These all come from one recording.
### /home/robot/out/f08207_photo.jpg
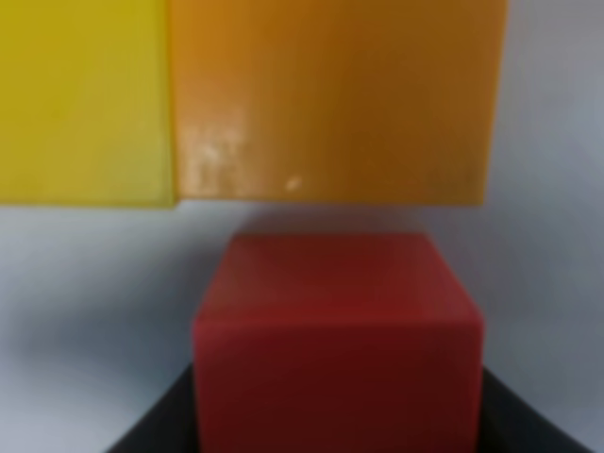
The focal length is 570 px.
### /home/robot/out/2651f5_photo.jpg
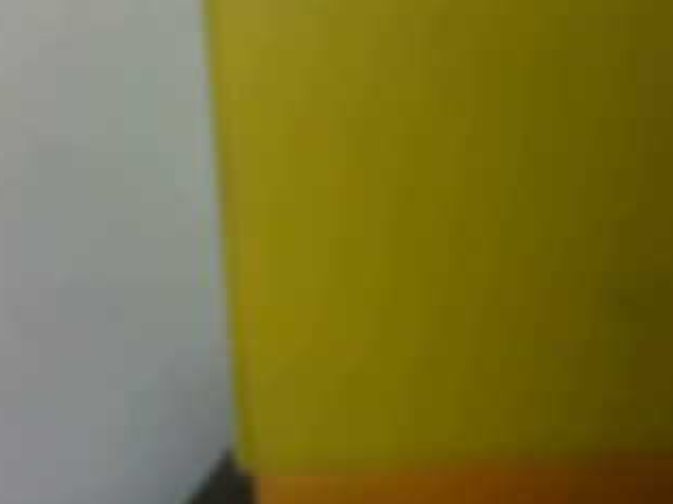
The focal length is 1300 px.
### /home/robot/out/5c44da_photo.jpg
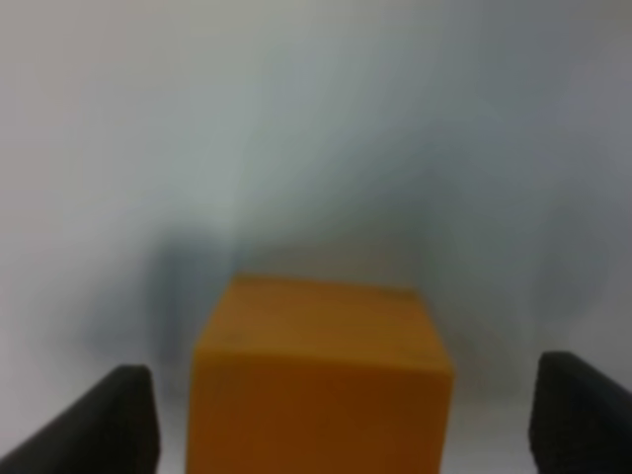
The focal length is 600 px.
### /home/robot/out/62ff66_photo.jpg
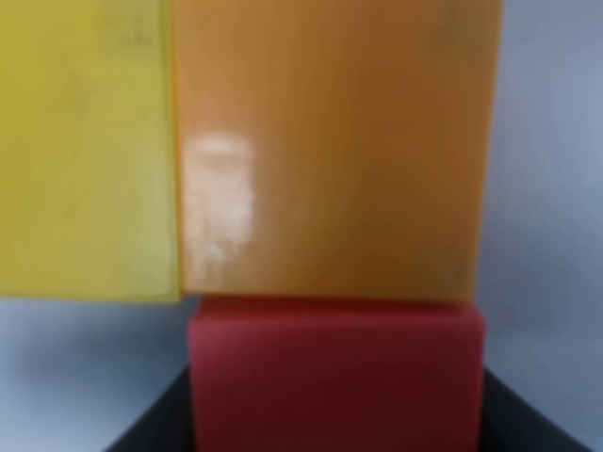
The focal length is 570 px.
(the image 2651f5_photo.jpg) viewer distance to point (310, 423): 9.5 centimetres
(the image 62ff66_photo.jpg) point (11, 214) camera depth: 8.0 centimetres
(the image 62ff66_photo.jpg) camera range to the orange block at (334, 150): 8.0 centimetres
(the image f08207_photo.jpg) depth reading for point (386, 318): 8.3 centimetres
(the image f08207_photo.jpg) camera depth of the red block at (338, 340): 8.3 centimetres
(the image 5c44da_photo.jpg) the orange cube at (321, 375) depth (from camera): 9.2 centimetres
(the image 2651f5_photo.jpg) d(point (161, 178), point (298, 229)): 3.4 centimetres
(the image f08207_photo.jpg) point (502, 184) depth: 10.8 centimetres
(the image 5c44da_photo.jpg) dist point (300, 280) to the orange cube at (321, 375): 3.9 centimetres
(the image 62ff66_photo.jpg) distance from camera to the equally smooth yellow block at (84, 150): 7.9 centimetres
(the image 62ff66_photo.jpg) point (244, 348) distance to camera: 8.6 centimetres
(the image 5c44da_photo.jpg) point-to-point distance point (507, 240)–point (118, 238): 8.2 centimetres
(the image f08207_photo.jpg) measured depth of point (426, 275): 9.6 centimetres
